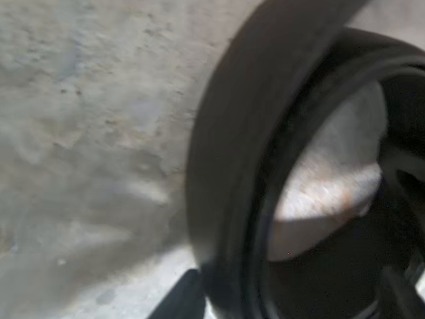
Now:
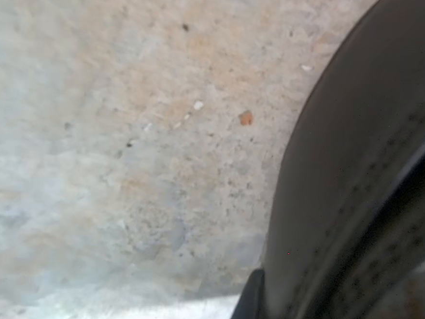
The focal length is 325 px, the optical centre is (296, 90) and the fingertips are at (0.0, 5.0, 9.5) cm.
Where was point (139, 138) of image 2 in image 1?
out of view
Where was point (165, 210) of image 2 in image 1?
[60, 22]
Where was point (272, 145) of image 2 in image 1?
out of view
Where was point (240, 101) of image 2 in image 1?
out of view
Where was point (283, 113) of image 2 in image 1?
out of view
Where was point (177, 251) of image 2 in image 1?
[59, 84]
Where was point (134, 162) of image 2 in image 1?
out of view
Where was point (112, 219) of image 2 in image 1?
out of view
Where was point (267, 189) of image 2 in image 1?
[186, 38]
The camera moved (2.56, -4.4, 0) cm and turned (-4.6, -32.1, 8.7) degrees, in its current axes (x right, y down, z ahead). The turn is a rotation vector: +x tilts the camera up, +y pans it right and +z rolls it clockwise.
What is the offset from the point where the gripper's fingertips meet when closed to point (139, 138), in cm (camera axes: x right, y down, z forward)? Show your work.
Match in image 1: out of view, so can't triangulate
Estimated depth ≈ 7.7 cm
Right of the camera = (x - centre x) · depth / focal length = (139 - 296) · 7.7 / 325 = -3.7 cm
Down from the camera = (y - centre y) · depth / focal length = (138 - 90) · 7.7 / 325 = 1.1 cm
Offset = (right, down, depth) - fingertips = (-3.7, 1.1, 7.7) - (0.0, 5.0, 9.5) = (-3.7, -3.9, -1.8) cm
Is that point where the fingertips would close? no
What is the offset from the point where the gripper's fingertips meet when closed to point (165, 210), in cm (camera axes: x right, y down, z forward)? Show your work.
Match in image 1: (60, 22)
Lens distortion: small
Corrected for the turn = (60, 22) rotated by (4.6, 32.1, -8.7) degrees = (264, 28)
Disparity in y = 28 - 210 = -182 px
Pixels from centre = 28 - 90 = -62 px
Depth = (focal length · move down - pixels from centre · move ahead) / disparity = (325 · (-4.4) - (-62) · 0) / (-182) = (-1430 - 0) / (-182) = -1430 / (-182) = 7.9 cm
Right of the camera ≈ -3.2 cm
Down from the camera ≈ 2.7 cm
Offset = (right, down, depth) - fingertips = (-3.2, 2.7, 7.9) - (0.0, 5.0, 9.5) = (-3.2, -2.3, -1.6) cm
Is that point where the fingertips would close? no
